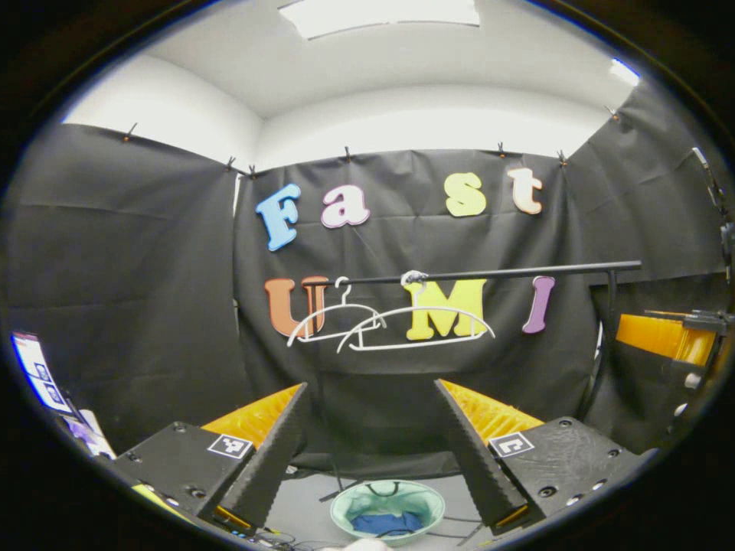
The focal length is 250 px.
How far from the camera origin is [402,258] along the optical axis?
98.0cm

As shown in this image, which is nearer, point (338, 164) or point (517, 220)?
point (517, 220)

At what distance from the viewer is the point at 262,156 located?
1.678 meters

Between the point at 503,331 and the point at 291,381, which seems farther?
the point at 291,381

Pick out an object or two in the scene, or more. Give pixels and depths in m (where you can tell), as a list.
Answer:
- ceiling light (379,14)
- black rail (491,274): 0.408 m
- grey floor (302,508)
- black upright post (608,337)
- black cloth wall (115,268)
- laundry hamper (389,508)

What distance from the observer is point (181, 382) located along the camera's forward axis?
666 millimetres

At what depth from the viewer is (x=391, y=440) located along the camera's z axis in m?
0.875

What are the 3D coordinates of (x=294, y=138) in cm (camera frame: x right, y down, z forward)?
(-59.7, -126.0, 162.0)

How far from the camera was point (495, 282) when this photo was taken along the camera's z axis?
87.8 centimetres

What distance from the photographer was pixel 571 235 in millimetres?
755

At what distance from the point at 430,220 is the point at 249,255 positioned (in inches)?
33.33

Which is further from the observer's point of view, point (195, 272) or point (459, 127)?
point (459, 127)

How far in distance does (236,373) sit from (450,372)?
94.3 cm

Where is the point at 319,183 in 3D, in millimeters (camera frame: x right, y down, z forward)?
(-232, -503, 1084)

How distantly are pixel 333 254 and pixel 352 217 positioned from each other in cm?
20.1

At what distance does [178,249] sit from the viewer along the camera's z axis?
0.771 m

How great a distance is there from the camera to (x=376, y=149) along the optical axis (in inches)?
42.21

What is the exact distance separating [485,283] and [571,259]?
16.32 inches
